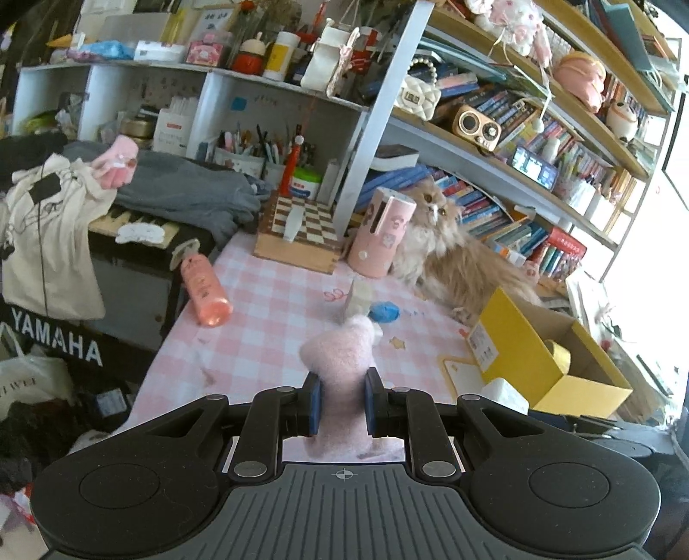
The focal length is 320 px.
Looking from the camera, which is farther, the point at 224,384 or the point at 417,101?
the point at 417,101

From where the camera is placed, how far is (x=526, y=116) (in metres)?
0.68

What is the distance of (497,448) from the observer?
6.3 cm

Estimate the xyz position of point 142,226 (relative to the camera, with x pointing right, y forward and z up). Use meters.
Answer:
(-0.327, 0.435, 0.113)

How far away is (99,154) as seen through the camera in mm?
469

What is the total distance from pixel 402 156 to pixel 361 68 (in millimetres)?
250

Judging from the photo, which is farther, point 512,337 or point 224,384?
point 512,337

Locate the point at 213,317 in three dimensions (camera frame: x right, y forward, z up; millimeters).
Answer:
(-149, 339, -23)

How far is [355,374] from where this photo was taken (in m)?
0.12

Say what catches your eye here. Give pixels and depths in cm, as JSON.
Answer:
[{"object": "fluffy pink glove", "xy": [339, 366], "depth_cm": 12.6}, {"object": "pink checked table", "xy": [267, 310], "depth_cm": 41.6}, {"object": "pink bottle", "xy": [202, 284], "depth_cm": 34.6}]

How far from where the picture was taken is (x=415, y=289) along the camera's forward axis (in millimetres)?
640

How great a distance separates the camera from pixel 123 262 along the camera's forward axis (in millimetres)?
440

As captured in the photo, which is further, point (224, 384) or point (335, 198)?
point (335, 198)

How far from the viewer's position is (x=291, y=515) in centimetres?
4.7

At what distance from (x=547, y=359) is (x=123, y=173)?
762 mm

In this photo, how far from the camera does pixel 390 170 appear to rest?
0.76 m

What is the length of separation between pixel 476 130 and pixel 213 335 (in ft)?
2.31

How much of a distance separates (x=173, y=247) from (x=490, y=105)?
79.3cm
